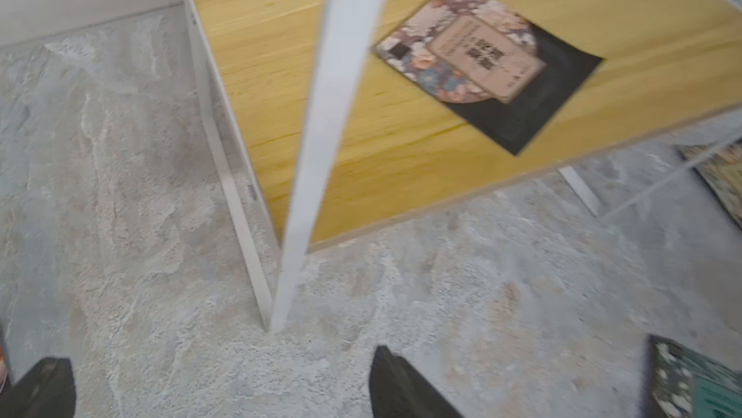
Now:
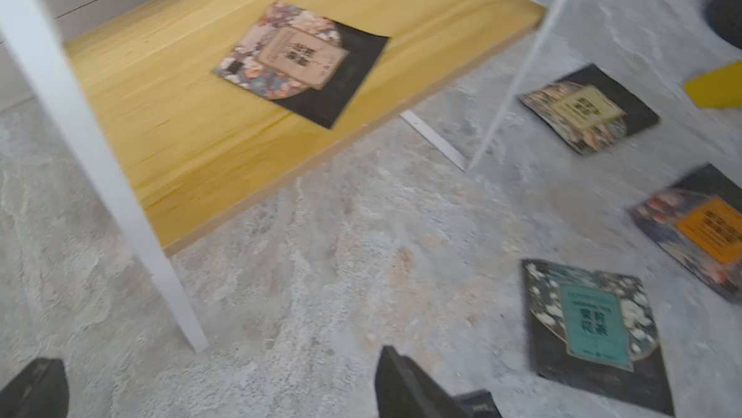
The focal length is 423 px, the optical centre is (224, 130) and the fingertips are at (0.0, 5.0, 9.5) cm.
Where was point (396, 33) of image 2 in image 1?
[608, 54]
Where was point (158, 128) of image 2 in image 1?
[301, 102]
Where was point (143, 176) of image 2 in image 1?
[284, 155]
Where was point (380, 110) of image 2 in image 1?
[582, 148]
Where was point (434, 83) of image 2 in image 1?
[656, 129]
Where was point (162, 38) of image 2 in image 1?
out of view
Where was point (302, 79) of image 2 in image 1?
[484, 86]
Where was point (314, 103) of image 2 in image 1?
[496, 119]
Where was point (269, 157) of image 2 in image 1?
[435, 171]
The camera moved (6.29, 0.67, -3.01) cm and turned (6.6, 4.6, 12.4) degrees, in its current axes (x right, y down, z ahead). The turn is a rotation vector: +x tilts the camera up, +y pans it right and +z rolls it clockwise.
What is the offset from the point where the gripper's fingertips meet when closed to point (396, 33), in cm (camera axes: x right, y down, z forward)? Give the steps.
In image 1: (608, 54)
Lens distortion: small
Without the rotation = (608, 54) rotated by (-6.6, -4.6, -12.4) degrees = (525, 36)
Disparity in x = 525 - 396 = 129 px
Pixels from centre = 525 - 224 = 301 px
Depth = (focal length * move right - pixels from centre * move ahead) / disparity = (423 * 6.29 - 301 * (-3.01)) / 129 = (2660.67 - (-906.01)) / 129 = 3566.68 / 129 = 27.6 cm
Right of the camera ~ 11.3 cm
Down from the camera ~ -6.0 cm
From the fingertips = (right, down, depth) - fingertips = (11.3, -6.0, 27.6) - (0.0, 5.0, 9.5) = (11.3, -11.0, 18.1) cm
Between the fingers? no
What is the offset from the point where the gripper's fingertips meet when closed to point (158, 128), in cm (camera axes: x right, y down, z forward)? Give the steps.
In image 1: (301, 102)
Lens distortion: small
Without the rotation = (301, 102) rotated by (-6.6, -4.6, -12.4) degrees = (264, 138)
Disparity in x = 264 - 158 = 106 px
Pixels from centre = 264 - 224 = 40 px
Depth = (focal length * move right - pixels from centre * move ahead) / disparity = (423 * 6.29 - 40 * (-3.01)) / 106 = (2660.67 - (-120.4)) / 106 = 2781.07 / 106 = 26.2 cm
Right of the camera = (x - centre x) * depth / focal length = (158 - 224) * 26.2 / 423 = -4.1 cm
Down from the camera = (y - centre y) * depth / focal length = (128 - 130) * 26.2 / 423 = -0.1 cm
From the fingertips = (right, down, depth) - fingertips = (-4.1, -0.1, 26.2) - (0.0, 5.0, 9.5) = (-4.1, -5.1, 16.7) cm
Between the fingers? no
